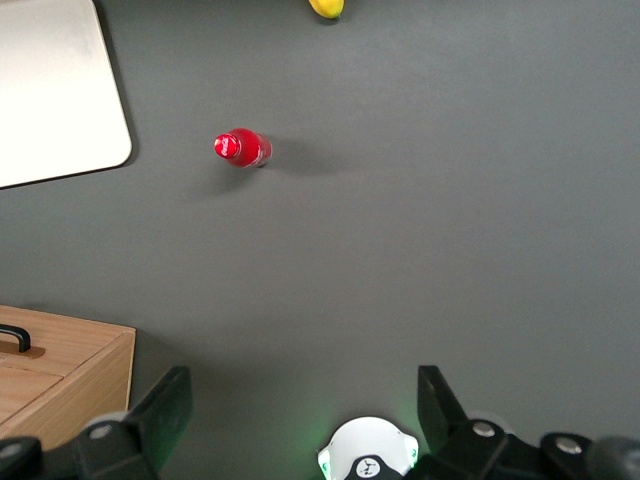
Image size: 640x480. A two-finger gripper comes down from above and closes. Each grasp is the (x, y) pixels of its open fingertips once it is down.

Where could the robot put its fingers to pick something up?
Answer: [[231, 173], [240, 127]]

